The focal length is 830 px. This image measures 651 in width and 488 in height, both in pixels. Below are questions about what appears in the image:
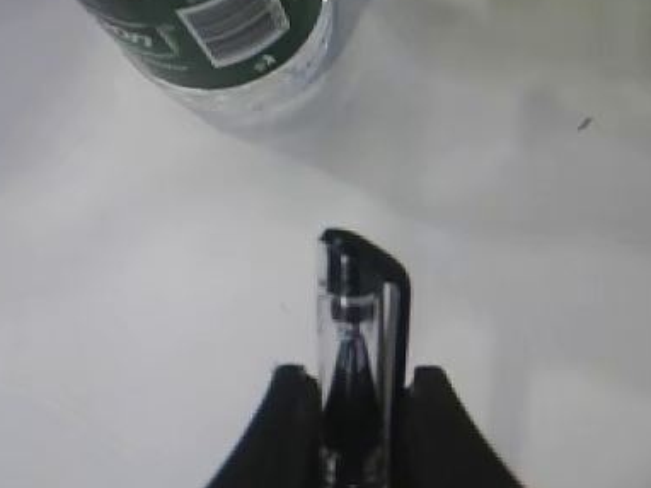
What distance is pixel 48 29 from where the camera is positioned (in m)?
0.265

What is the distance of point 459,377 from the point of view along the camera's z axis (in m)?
0.226

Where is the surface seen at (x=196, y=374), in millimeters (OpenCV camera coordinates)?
(-36, 36, 238)

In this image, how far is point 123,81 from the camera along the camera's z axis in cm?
25.8

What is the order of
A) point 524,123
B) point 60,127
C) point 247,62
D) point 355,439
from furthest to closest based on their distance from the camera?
point 60,127 > point 524,123 > point 247,62 > point 355,439

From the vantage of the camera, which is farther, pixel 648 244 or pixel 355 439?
pixel 648 244

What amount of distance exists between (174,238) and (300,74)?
60mm

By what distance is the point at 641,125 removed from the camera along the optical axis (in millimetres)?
231

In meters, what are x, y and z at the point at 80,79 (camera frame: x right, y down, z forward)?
(-0.075, -0.051, 0.260)

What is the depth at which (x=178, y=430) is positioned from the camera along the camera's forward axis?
23.5cm

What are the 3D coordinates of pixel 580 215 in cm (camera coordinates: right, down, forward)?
(7.1, -0.8, 22.9)

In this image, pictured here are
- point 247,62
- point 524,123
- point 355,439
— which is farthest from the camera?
point 524,123

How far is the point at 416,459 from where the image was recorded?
0.091 meters

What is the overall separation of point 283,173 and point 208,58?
5.3 cm

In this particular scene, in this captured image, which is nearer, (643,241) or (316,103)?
(643,241)

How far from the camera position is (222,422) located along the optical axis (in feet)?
0.767

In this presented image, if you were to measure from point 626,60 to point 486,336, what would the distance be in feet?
0.291

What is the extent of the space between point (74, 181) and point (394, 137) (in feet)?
0.317

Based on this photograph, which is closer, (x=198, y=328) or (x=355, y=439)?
(x=355, y=439)

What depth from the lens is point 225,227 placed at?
24.4cm

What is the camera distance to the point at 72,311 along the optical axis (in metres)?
0.247

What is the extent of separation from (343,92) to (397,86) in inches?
0.64

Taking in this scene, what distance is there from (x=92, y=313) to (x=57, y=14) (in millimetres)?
96
